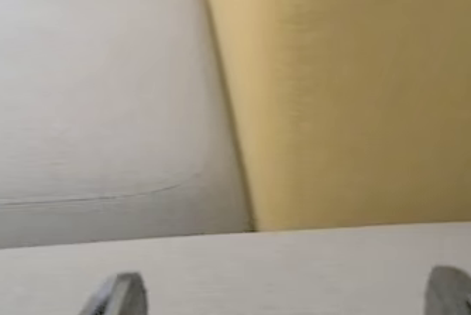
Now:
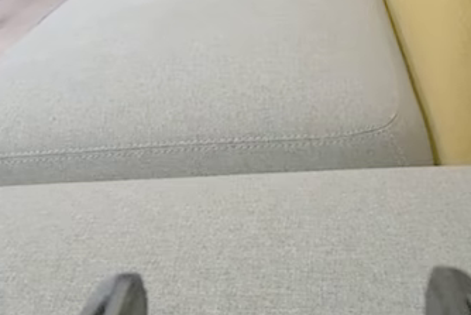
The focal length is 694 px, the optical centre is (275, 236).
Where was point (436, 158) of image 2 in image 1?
[249, 212]
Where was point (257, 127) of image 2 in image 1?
[42, 185]
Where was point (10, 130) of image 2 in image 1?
out of view
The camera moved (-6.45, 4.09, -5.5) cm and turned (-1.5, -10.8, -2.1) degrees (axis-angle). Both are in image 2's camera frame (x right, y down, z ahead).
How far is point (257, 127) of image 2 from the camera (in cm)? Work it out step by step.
Match in image 1: (42, 185)
Lens distortion: small
Without the rotation = (42, 185) rotated by (1.5, 10.8, 2.1) degrees = (182, 163)
Shift in x = 182 − 257 = -75 px
Pixels from centre = 182 − 275 = -93 px
Depth = (focal length × move right − pixels from centre × move ahead) ÷ shift = (694 × (-6.45) − (-93) × (-5.5)) ÷ (-75) = (-4476.3 − 511.5) ÷ (-75) = -4987.8 ÷ (-75) = 66.5 cm
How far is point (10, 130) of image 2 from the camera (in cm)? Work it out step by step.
Match in image 1: out of view, so can't triangulate
Depth ≈ 70.4 cm
